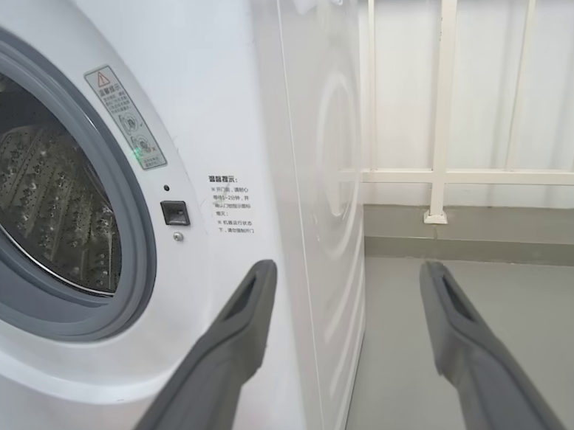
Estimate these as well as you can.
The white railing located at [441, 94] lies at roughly 89 cm from the camera.
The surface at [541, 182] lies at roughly 93 cm from the camera.
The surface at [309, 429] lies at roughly 37 cm from the camera.
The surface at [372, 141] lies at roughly 103 cm from the camera.
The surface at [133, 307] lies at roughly 38 cm from the camera.
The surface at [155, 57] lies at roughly 25 cm from the camera.
